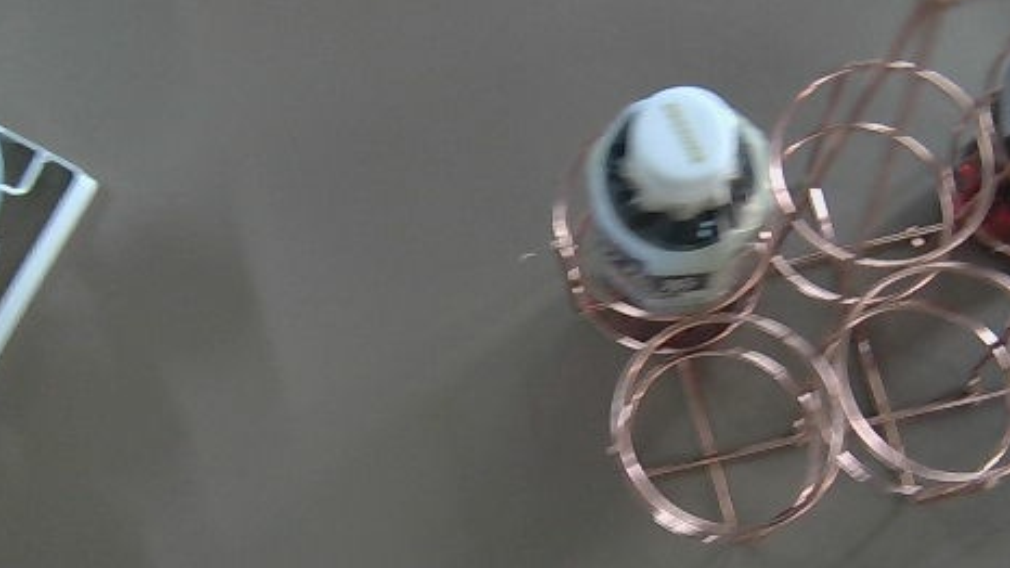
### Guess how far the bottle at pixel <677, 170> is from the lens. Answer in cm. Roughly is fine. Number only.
36

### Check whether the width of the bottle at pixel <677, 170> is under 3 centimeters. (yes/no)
no

